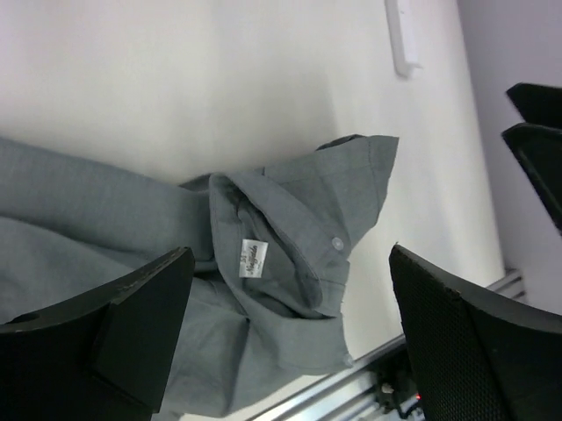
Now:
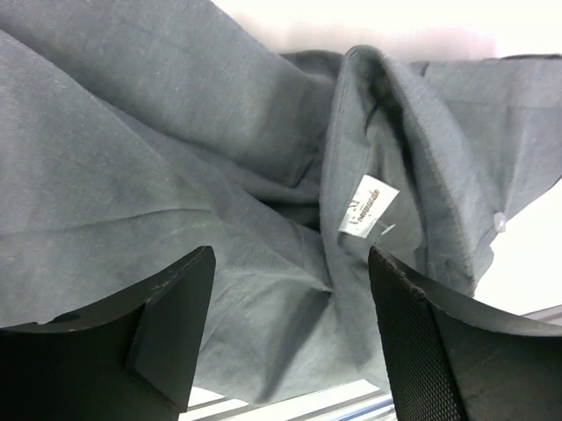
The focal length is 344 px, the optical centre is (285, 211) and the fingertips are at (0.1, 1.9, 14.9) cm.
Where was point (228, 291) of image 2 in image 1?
[184, 340]
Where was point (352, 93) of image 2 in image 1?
[219, 197]
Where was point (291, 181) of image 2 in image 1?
[207, 256]
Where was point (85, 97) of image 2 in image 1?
[69, 243]
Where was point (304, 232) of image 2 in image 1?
[216, 285]
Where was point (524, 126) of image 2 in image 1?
[333, 185]
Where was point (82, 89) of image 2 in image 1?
[67, 239]
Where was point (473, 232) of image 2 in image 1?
[312, 254]
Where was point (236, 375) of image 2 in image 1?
[202, 397]
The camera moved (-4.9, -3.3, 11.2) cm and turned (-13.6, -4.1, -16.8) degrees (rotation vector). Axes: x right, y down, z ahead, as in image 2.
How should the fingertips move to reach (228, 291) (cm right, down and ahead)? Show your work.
In image 1: (184, 340)
Lens distortion: small
Without the rotation = (184, 340) rotated by (13.6, 4.1, 16.8) degrees = (195, 224)
Disparity in y = 224 - 291 = -67 px
Pixels from centre = 224 - 211 = 13 px
Depth = (focal length * move down - pixels from centre * move ahead) / disparity = (344 * (-3.3) - 13 * 11.2) / (-67) = (-1135.2 - 145.6) / (-67) = -1280.8 / (-67) = 19.1 cm
Right of the camera = (x - centre x) * depth / focal length = (228 - 285) * 19.1 / 344 = -3.2 cm
Down from the camera = (y - centre y) * depth / focal length = (291 - 211) * 19.1 / 344 = 4.4 cm
Offset = (right, down, depth) - fingertips = (-3.2, 4.4, 19.1) - (0.1, 1.9, 14.9) = (-3.3, 2.5, 4.2) cm
Would the fingertips close on that exact spot? no
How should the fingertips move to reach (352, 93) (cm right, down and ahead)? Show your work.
In image 1: (219, 197)
Lens distortion: small
Without the rotation = (219, 197) rotated by (13.6, 4.1, 16.8) degrees = (261, 99)
Disparity in x = 261 - 352 = -91 px
Pixels from centre = 261 - 285 = -24 px
Depth = (focal length * move right - pixels from centre * move ahead) / disparity = (344 * (-4.9) - (-24) * 11.2) / (-91) = (-1685.6 - (-268.8)) / (-91) = -1416.8 / (-91) = 15.6 cm
Right of the camera = (x - centre x) * depth / focal length = (352 - 285) * 15.6 / 344 = 3.0 cm
Down from the camera = (y - centre y) * depth / focal length = (93 - 211) * 15.6 / 344 = -5.4 cm
Offset = (right, down, depth) - fingertips = (3.0, -5.4, 15.6) - (0.1, 1.9, 14.9) = (2.9, -7.3, 0.7) cm
Would the fingertips close on that exact spot? no
